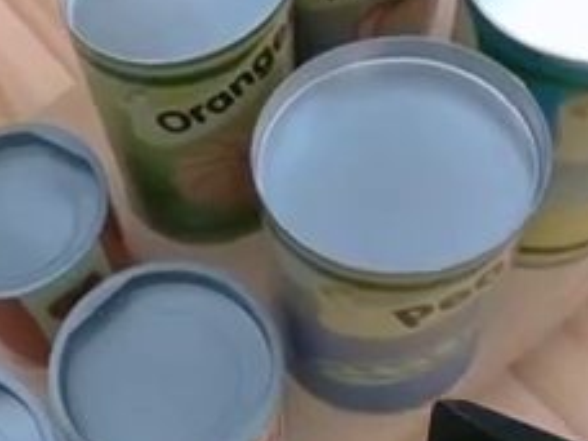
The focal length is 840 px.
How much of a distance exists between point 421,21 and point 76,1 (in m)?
0.124

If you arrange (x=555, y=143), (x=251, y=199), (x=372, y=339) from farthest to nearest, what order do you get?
(x=251, y=199) → (x=555, y=143) → (x=372, y=339)

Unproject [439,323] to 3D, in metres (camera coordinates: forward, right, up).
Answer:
(0.225, 0.035, -0.027)

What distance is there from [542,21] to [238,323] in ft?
0.356

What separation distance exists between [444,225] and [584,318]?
0.525 feet

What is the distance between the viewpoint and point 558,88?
231 millimetres

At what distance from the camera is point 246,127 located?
0.870ft

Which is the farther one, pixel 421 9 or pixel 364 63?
pixel 421 9

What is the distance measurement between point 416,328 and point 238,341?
0.048m

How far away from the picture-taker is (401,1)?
0.293 metres

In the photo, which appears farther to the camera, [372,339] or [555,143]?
[555,143]

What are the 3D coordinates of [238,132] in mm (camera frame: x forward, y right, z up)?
(265, -18, 27)

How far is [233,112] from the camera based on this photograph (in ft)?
0.838

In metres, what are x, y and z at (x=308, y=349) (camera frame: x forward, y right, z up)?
(0.255, 0.003, -0.039)

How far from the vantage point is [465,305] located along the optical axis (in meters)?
0.223

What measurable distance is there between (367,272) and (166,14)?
0.319ft

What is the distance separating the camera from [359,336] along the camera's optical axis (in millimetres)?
227

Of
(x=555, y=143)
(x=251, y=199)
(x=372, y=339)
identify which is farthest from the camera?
(x=251, y=199)

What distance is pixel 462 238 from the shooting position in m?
0.201

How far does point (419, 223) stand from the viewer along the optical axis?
0.669ft

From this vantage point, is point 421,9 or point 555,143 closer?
point 555,143

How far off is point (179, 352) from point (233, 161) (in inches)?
2.82

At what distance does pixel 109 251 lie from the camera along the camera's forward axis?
26.3 cm
